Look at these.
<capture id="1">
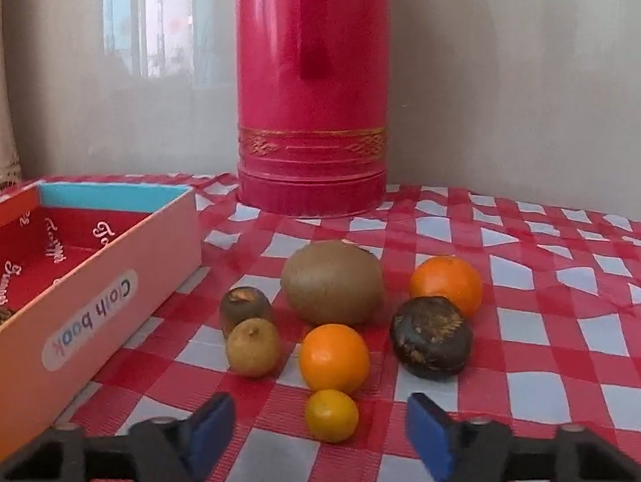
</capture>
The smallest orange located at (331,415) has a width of 2.2 cm.
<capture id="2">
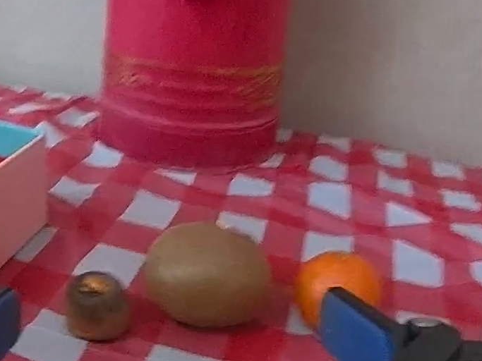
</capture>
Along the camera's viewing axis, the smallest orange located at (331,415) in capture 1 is 16.3 cm out.
